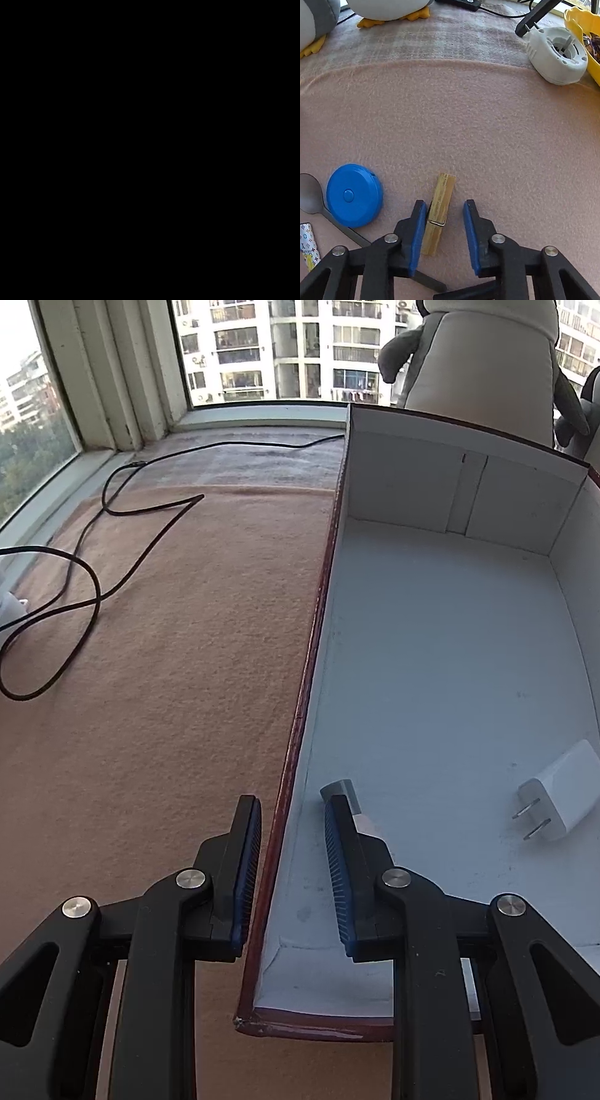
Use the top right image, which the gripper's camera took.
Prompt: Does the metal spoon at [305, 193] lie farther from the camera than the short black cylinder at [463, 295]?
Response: Yes

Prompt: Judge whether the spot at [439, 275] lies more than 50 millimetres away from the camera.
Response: Yes

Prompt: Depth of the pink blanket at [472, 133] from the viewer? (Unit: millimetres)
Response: Approximately 141 millimetres

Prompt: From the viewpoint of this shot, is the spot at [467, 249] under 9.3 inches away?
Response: Yes

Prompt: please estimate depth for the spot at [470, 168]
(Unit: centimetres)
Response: Approximately 13.3 centimetres

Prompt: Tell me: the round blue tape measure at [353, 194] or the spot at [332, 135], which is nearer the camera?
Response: The round blue tape measure at [353, 194]

